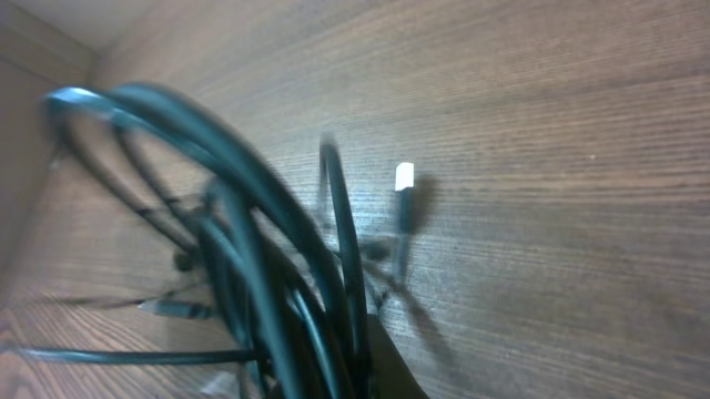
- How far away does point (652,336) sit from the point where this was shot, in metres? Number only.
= 0.121
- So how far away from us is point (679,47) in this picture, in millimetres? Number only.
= 144
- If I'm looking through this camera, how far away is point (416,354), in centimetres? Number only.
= 16.7
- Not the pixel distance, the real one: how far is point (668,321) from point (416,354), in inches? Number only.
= 3.7
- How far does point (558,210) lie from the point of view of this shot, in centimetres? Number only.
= 15.1
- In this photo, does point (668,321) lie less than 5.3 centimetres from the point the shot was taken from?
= no
